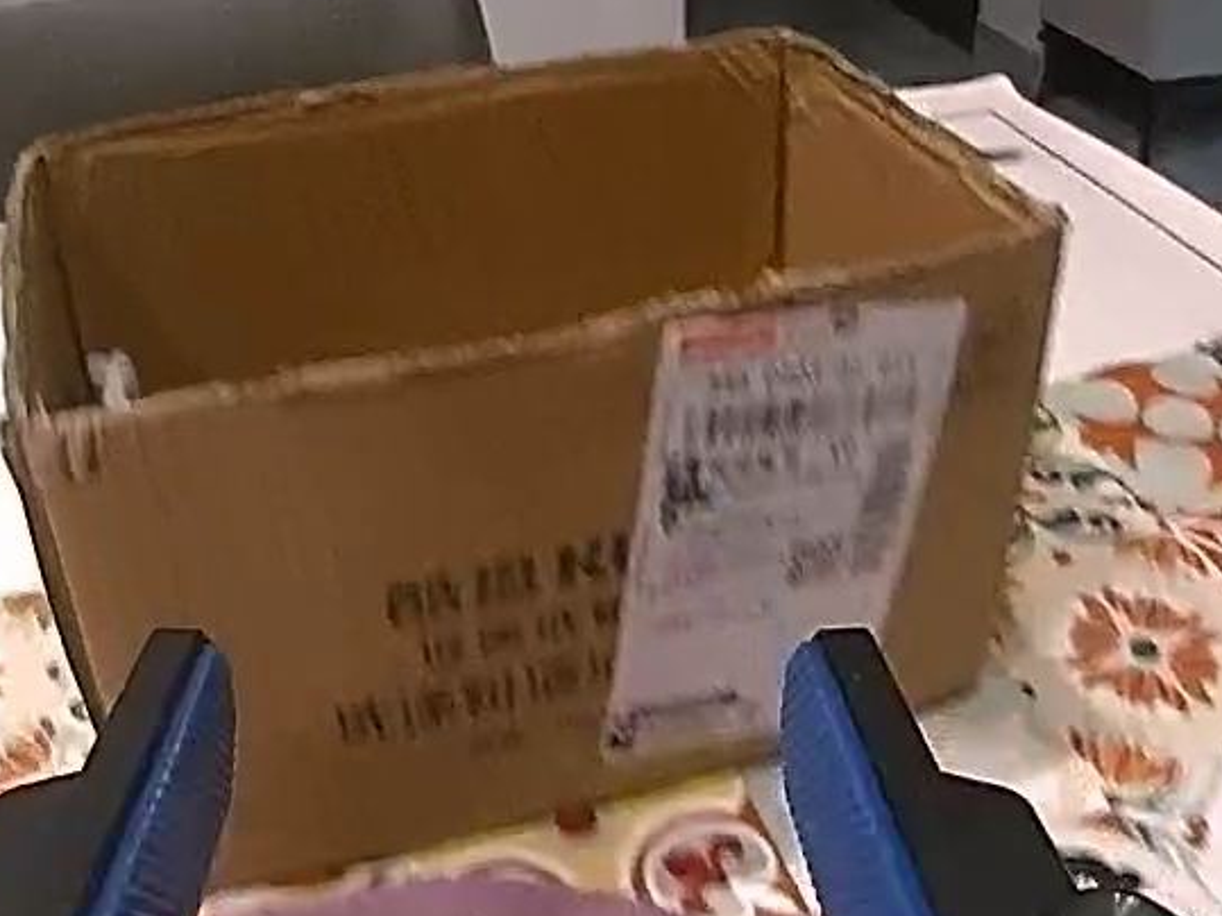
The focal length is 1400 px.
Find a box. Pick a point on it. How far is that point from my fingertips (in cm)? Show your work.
Where the fingertips would meet: at (504, 672), depth ≈ 13.1 cm
Box: at (542, 397), depth ≈ 27.3 cm
Forward = object depth − fingertip depth = 27.3 − 13.1 = 14.2 cm
Right of the fingertips ≈ 0.7 cm
Down from the fingertips ≈ -1.7 cm
Straight-line distance = √(forward² + right² + down²) = √(14.2² + 0.7² + (-1.7)²) = 14.3 cm
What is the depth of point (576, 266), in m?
0.427
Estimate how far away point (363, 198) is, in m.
0.398
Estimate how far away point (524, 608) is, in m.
0.300
